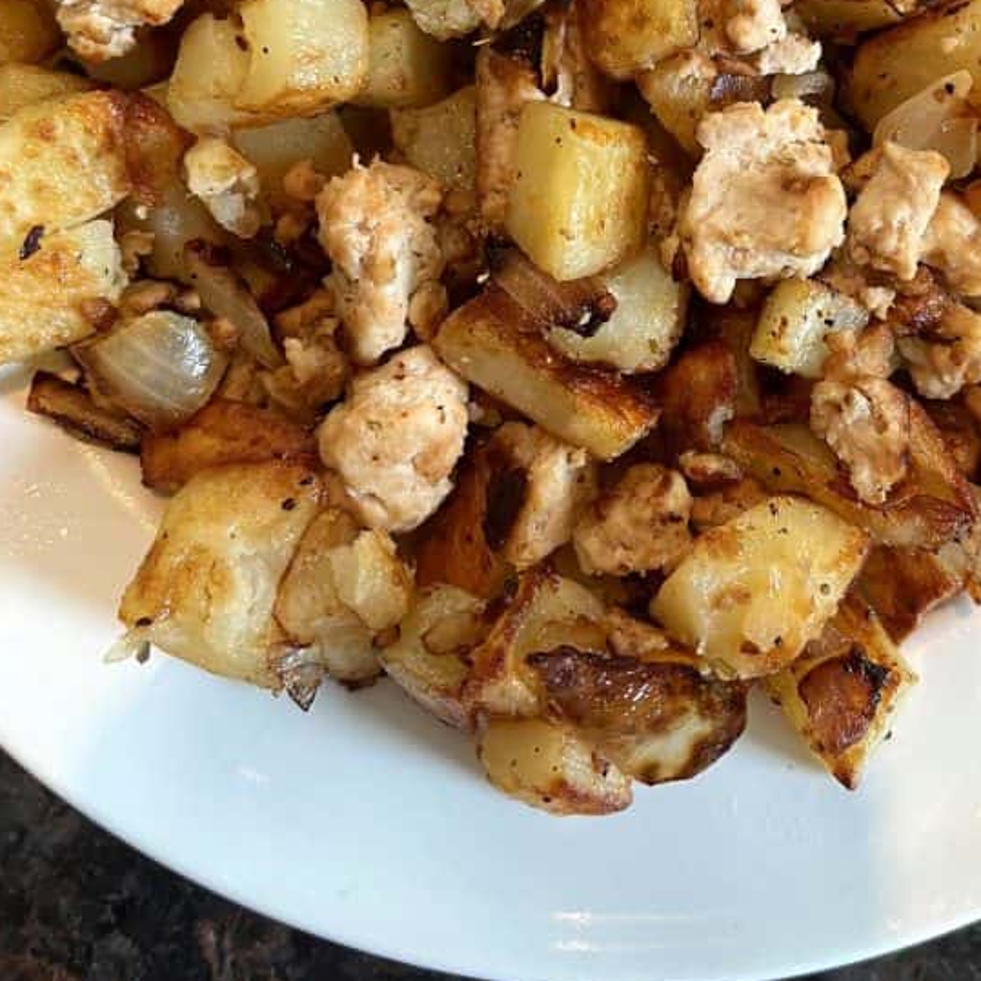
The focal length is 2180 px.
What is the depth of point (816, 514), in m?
0.344
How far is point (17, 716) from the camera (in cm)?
34.5
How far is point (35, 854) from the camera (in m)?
0.403
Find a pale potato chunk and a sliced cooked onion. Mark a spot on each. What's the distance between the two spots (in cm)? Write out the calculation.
Pale potato chunk: pixel (761, 585), depth ≈ 33.9 cm
Sliced cooked onion: pixel (155, 368), depth ≈ 35.1 cm
Offset in the image plane ≈ 10.2 cm
Depth offset = 35.1 - 33.9 = 1.2 cm
Total distance = √(offset in the image plane² + depth offset²) = √(10.2² + 1.2²) = 10.3 cm
